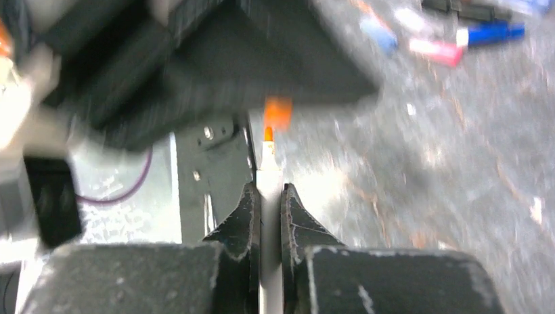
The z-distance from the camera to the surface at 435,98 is 23.6 cm.
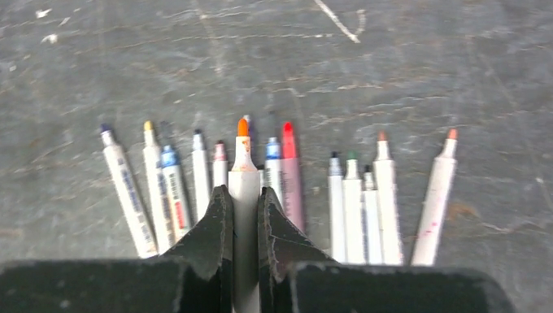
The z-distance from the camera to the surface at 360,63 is 25.4 cm.
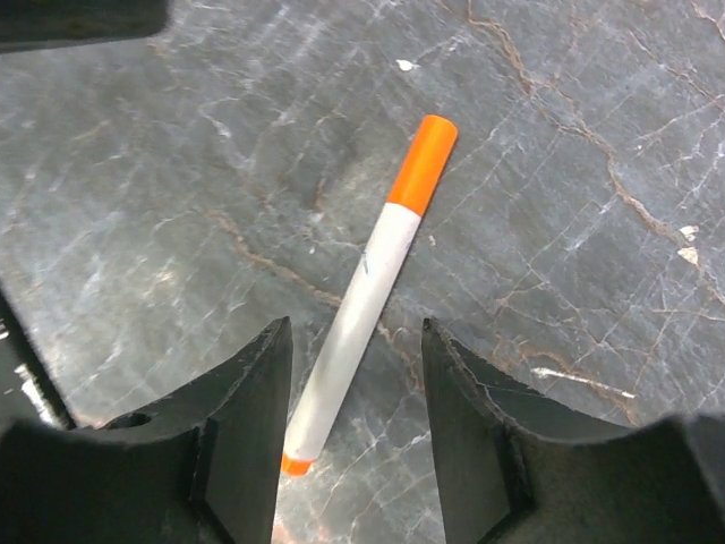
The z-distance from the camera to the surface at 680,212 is 15.7 cm.
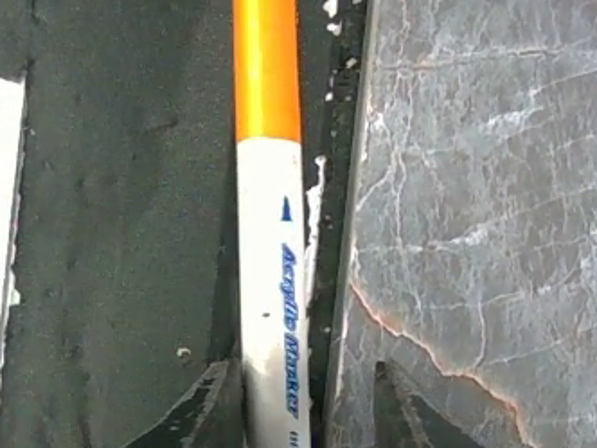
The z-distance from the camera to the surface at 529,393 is 16.1 cm.
